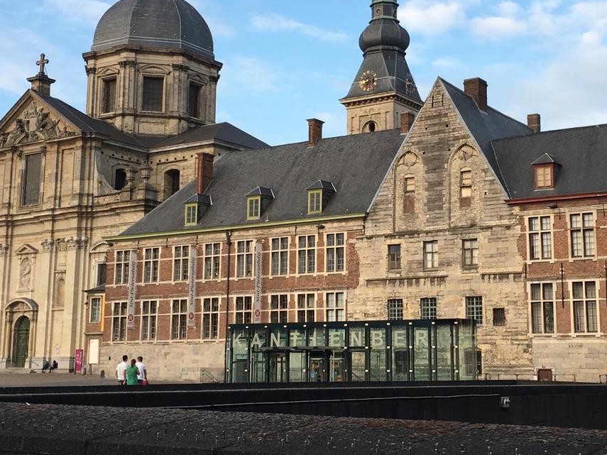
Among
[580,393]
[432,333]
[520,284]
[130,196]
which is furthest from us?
[130,196]

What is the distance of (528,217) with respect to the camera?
4485cm

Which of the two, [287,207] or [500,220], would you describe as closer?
[500,220]

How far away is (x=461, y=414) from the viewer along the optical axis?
16.9m

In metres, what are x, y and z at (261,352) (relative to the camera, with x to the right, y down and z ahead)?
(-1.83, 5.56, 42.86)

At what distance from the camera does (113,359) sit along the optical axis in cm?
6131

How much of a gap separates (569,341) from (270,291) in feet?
59.5

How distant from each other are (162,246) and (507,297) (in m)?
23.8

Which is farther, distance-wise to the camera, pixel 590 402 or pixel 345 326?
pixel 345 326

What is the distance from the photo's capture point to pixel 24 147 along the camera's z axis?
78761 millimetres

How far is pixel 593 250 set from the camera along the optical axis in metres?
42.8

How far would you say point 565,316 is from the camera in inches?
1701

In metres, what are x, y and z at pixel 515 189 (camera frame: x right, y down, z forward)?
(10.41, -1.87, 45.81)

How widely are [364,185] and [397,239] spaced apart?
502 cm

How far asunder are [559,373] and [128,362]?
24560 millimetres

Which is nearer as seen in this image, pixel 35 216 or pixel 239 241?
pixel 239 241

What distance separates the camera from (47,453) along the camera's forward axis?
22.2 ft

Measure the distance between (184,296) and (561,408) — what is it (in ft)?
130

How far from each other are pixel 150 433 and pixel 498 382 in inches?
722

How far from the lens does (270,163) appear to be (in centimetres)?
6035

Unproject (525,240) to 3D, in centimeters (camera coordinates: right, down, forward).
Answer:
(1062, 63, 4479)

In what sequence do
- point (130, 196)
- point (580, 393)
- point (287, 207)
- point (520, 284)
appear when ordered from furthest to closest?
point (130, 196) > point (287, 207) > point (520, 284) > point (580, 393)

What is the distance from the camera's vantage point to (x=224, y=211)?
5840 cm
